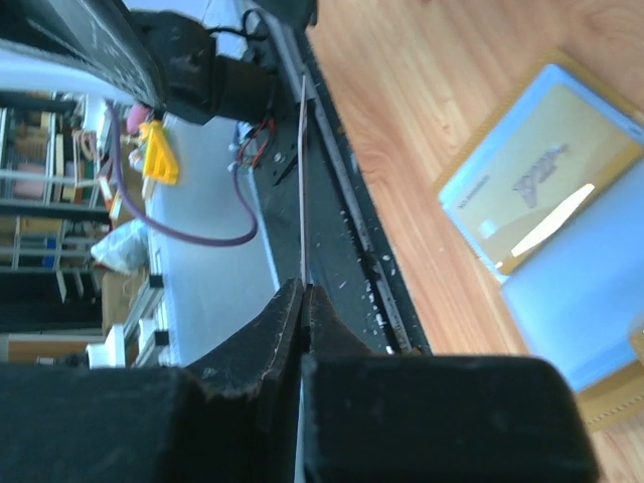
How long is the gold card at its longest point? About 0.084 meters.
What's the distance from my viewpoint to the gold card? Approximately 0.203 meters.
